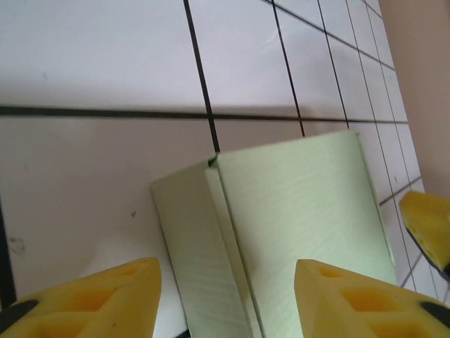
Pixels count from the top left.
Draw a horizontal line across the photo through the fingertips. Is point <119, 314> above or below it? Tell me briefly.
Point <119, 314> appears below the fingertips in the photo.
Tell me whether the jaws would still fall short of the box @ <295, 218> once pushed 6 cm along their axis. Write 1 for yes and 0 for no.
0
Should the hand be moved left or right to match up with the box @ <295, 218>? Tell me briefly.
Right.
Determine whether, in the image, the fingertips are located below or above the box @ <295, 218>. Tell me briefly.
In the image, the fingertips are below the box @ <295, 218>.
